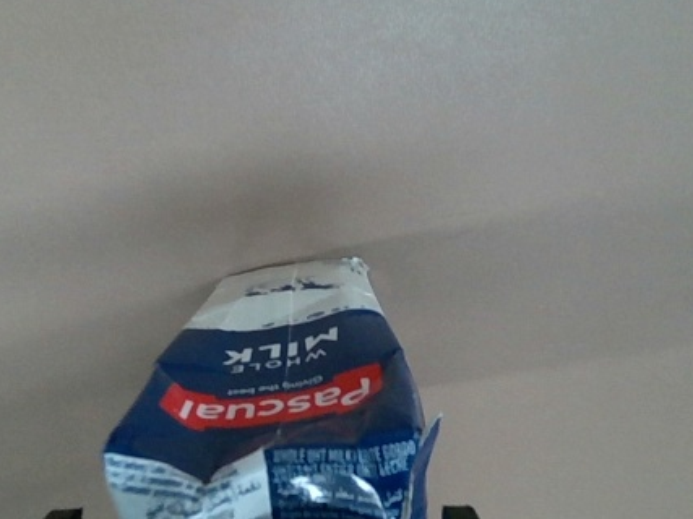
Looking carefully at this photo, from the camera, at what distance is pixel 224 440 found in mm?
131

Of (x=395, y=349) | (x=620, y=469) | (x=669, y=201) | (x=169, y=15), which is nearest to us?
(x=395, y=349)

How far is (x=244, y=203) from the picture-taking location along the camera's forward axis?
30.6cm

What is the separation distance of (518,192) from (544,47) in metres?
0.066

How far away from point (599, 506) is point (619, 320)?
11.1cm

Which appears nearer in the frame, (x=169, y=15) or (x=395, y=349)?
(x=395, y=349)

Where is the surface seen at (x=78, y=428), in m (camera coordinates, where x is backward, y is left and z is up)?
(-0.332, 0.148, -0.093)

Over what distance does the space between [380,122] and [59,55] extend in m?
0.152

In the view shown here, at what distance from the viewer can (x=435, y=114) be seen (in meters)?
0.299

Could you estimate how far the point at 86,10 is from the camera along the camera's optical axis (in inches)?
11.11

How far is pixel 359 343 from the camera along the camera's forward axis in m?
0.179

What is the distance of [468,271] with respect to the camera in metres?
0.318

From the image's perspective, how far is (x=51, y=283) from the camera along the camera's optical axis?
31.2cm

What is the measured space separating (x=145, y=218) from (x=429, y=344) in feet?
0.517

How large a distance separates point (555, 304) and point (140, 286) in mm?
211

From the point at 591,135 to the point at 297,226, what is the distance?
14.5 cm

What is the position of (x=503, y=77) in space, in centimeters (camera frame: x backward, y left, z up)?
(-29.7, -7.1, 8.3)

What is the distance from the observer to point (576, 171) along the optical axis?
0.308m

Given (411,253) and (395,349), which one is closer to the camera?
(395,349)

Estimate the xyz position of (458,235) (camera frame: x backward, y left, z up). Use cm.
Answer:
(-31.4, -5.4, 1.1)

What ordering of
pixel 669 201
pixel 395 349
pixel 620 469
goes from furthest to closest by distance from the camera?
pixel 620 469
pixel 669 201
pixel 395 349

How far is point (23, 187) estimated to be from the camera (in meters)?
0.300
